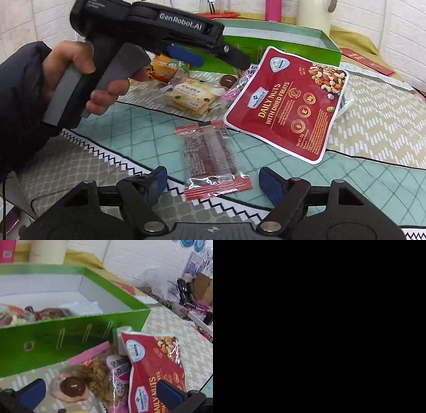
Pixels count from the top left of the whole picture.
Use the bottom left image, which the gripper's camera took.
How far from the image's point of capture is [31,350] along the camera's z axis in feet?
0.559

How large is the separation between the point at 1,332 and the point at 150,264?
1.060 m

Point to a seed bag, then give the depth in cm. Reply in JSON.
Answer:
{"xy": [100, 377], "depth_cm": 18.2}

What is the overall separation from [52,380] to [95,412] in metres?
0.059

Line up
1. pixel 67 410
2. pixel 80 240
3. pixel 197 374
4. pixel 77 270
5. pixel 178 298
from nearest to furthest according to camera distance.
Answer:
pixel 67 410 < pixel 197 374 < pixel 77 270 < pixel 80 240 < pixel 178 298

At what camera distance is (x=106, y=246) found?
0.779 metres

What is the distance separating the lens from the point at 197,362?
12.94 inches

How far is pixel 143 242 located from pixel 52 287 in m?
0.729

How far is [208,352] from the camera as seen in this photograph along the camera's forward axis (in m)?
0.389

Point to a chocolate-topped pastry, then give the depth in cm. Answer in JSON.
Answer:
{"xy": [72, 387], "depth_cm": 17.6}

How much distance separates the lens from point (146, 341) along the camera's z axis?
0.216 m

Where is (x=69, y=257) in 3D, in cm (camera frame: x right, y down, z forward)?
(-15.4, -29.0, 67.5)

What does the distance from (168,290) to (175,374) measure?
0.910 metres

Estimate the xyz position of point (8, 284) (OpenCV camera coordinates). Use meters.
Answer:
(-0.193, -0.086, 0.300)

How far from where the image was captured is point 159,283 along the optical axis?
981 mm

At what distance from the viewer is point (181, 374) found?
218mm

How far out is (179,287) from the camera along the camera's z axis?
1.070 m

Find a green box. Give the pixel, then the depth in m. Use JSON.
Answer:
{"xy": [51, 337], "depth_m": 0.179}

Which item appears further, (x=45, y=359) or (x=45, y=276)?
(x=45, y=276)

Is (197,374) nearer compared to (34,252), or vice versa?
(197,374)
